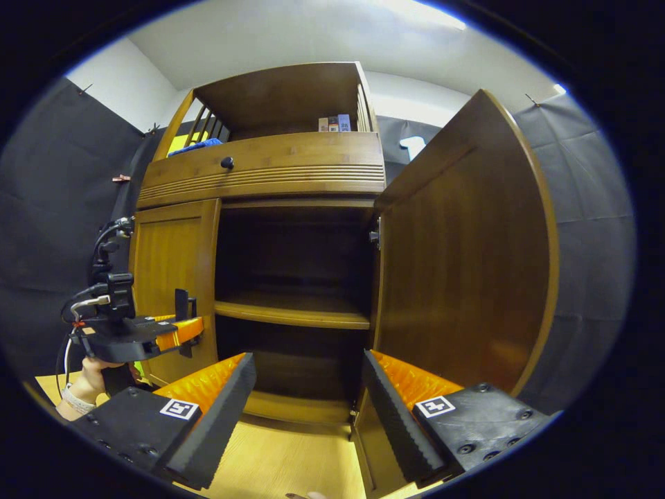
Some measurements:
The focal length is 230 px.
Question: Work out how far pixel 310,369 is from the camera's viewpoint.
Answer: Its depth is about 602 mm.

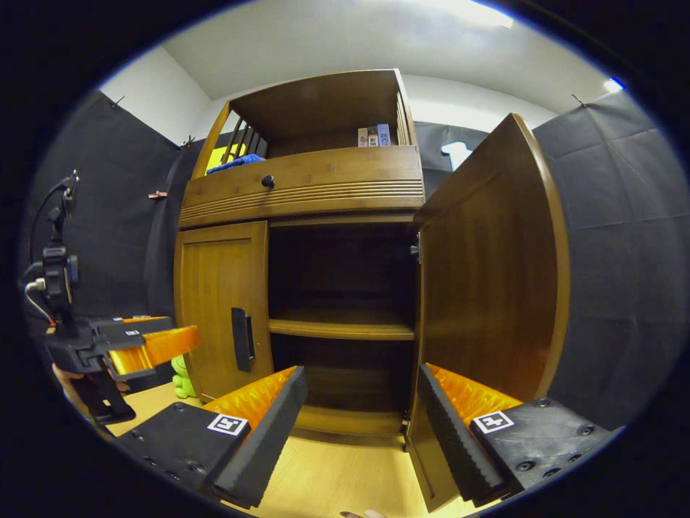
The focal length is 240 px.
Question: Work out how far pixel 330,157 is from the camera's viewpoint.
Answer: Its depth is about 398 mm.

